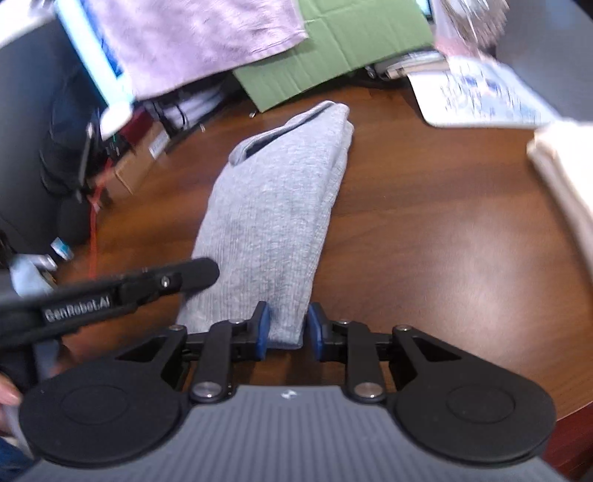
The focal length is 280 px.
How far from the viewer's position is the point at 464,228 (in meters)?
0.191

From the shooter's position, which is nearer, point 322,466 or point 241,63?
point 322,466

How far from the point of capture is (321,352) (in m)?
0.098

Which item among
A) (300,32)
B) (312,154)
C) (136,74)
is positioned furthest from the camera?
(136,74)

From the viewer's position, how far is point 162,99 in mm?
421

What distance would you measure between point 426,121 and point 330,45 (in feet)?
0.573

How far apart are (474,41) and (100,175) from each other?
26.45 inches

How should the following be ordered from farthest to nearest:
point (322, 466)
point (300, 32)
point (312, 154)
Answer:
1. point (300, 32)
2. point (312, 154)
3. point (322, 466)

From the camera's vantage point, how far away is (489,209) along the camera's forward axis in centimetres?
19.2

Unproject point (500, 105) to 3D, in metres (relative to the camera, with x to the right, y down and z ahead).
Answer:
(0.264, -0.182, 0.248)

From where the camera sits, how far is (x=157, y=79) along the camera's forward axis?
359 millimetres

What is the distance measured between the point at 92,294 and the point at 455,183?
0.912 ft

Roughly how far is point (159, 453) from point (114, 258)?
0.361 meters

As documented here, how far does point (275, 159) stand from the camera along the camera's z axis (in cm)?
21.3

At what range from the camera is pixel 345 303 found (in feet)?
0.612

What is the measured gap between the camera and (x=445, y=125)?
0.264 m

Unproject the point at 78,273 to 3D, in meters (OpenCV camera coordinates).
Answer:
(-0.336, 0.039, 0.337)

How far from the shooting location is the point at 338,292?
19.4cm

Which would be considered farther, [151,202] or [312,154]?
[151,202]

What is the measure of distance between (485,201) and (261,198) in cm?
18.9

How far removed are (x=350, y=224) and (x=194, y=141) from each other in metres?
0.352

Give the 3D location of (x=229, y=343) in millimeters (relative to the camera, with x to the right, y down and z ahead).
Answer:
(-20, 30, 81)

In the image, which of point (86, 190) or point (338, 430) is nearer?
point (338, 430)
